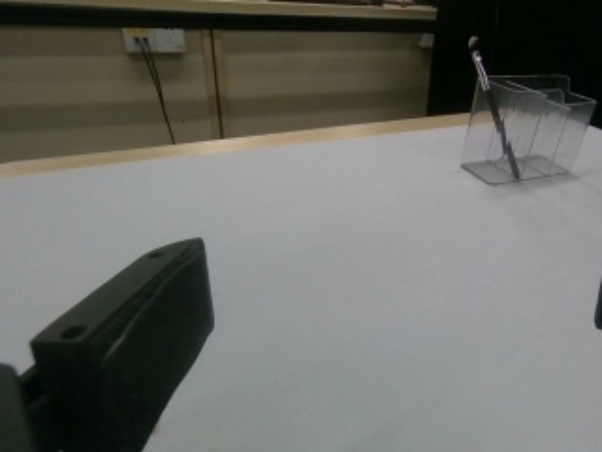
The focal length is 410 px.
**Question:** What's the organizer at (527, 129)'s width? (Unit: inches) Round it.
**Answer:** Approximately 5 in.

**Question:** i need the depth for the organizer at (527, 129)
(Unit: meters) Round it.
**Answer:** Roughly 0.41 m from the viewpoint.

